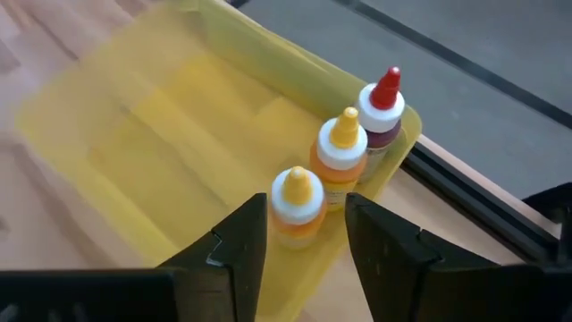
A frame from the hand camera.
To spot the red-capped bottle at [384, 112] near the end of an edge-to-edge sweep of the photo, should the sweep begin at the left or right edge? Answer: left
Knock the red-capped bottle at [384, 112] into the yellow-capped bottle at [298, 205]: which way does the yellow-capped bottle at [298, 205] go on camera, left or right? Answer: left
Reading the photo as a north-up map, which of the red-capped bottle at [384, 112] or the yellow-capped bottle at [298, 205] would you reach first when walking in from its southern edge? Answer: the yellow-capped bottle
